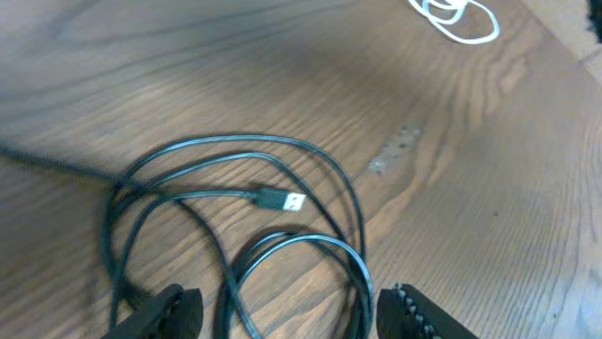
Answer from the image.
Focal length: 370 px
- the spot at 14,291 camera depth: 16.8 cm
- camera range gap the spot at 454,244 over the spot at 16,121: 10.7 cm
- the spot at 473,294 depth: 29.3 cm
- point-to-point distance the spot at 14,291–the spot at 454,244: 30.0 cm
- extra depth of the spot at 423,41 over the spot at 301,54: 10.4 cm
